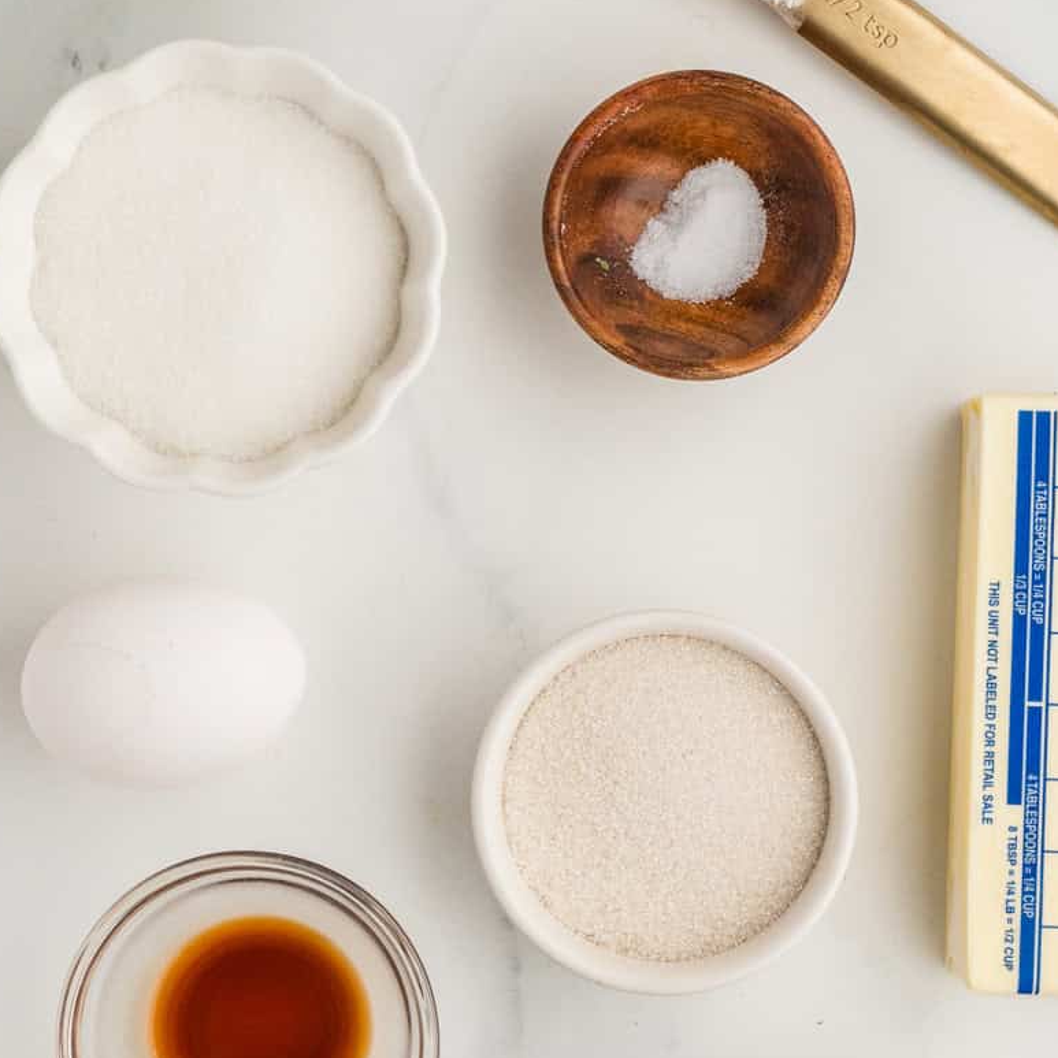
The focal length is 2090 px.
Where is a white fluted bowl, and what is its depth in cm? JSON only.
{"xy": [242, 84], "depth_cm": 40.5}
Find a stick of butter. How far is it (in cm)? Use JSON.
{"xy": [1042, 693], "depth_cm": 42.3}
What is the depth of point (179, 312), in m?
0.395
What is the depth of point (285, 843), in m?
0.435
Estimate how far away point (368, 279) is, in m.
0.403
